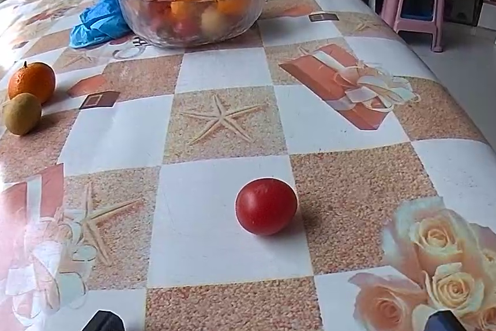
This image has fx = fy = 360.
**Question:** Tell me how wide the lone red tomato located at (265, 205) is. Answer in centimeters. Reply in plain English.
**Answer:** The lone red tomato located at (265, 205) is approximately 2.2 centimetres in width.

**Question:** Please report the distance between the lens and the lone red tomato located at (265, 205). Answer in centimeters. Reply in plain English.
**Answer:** Looking through the camera, the lone red tomato located at (265, 205) is about 12.6 centimetres away.

